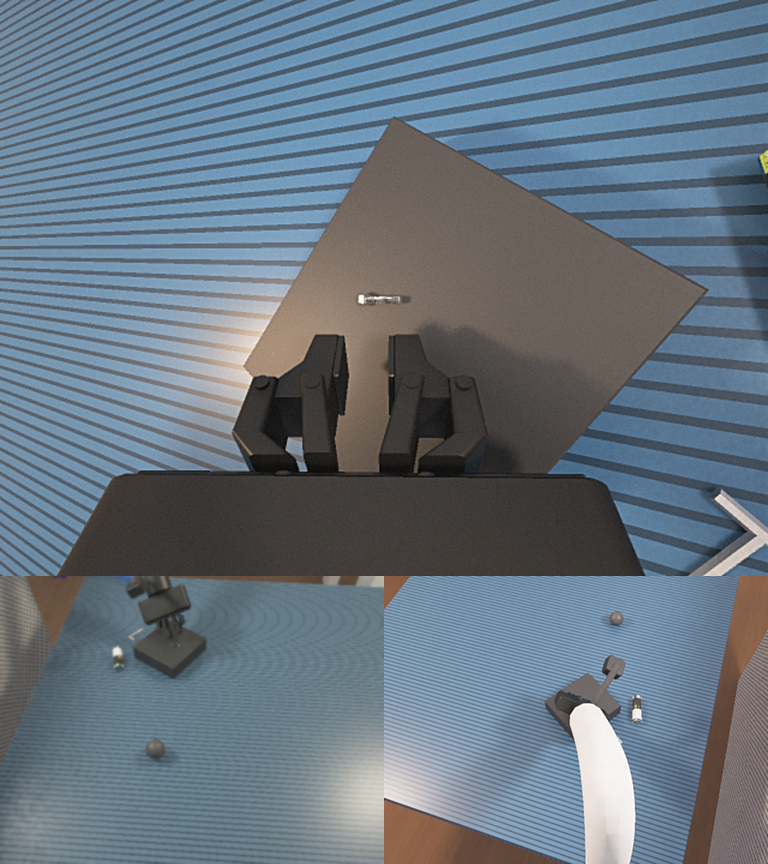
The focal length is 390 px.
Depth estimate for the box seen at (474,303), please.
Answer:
14.0 cm.
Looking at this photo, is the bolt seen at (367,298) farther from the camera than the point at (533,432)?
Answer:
Yes.
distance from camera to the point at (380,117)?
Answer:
20.8 cm.
